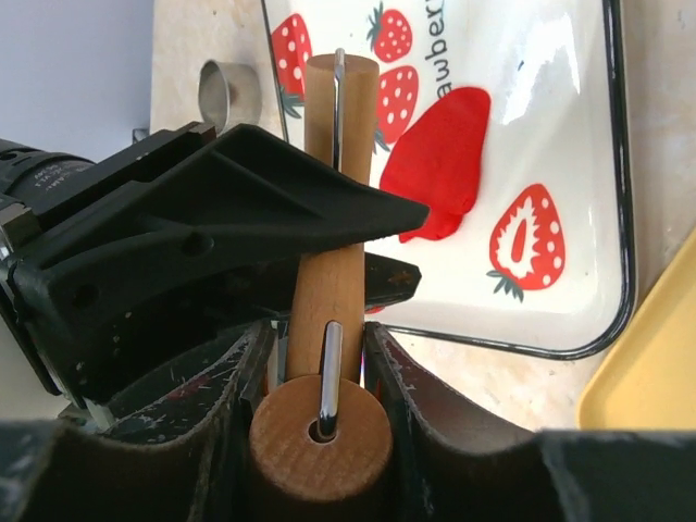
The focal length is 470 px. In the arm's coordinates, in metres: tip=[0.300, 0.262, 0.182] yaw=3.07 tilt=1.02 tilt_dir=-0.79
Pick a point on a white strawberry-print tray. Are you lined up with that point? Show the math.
White strawberry-print tray: pixel (526, 290)
Spot straight below the gripper: (562, 251)
Gap right in the image ≈ -0.017 m
Gap up in the image ≈ -0.028 m
Image right, in the arm's axes = (cos(yaw), sin(yaw)) = (cos(3.07), sin(3.07)) = (-0.997, 0.072)
Image up, in the arm's axes = (-sin(yaw), cos(yaw)) = (-0.072, -0.997)
Move = gap right × image right + gap up × image up = -0.017 × (-0.997, 0.072) + (-0.028) × (-0.072, -0.997) = (0.019, 0.027) m
New position = tip + move = (0.300, 0.262) + (0.019, 0.027) = (0.319, 0.289) m
Distance to move = √(0.019² + 0.027²) = 0.033 m
Lined up (within 0.02 m)? 0.033 ≥ 0.02, so no
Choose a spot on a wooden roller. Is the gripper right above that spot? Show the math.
Wooden roller: pixel (331, 274)
Spot straight below the gripper: (562, 251)
Gap right in the image ≈ 0.001 m
Gap up in the image ≈ 0.017 m, ignoring height (the point only appears below the landing spot because of the viewpoint)
Image right, in the arm's axes = (cos(yaw), sin(yaw)) = (cos(3.07), sin(3.07)) = (-0.997, 0.072)
Image up, in the arm's axes = (-sin(yaw), cos(yaw)) = (-0.072, -0.997)
Move = gap right × image right + gap up × image up = 0.001 × (-0.997, 0.072) + 0.017 × (-0.072, -0.997) = (-0.002, -0.017) m
New position = tip + move = (0.300, 0.262) + (-0.002, -0.017) = (0.298, 0.245) m
Distance to move = √((-0.002)² + (-0.017)²) = 0.017 m
Lined up (within 0.02 m)? 0.017 < 0.02, so yes
